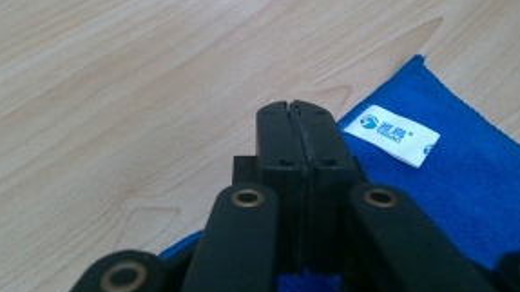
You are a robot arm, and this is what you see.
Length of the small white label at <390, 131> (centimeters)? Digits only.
3.4
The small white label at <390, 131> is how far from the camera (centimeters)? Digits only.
17.6
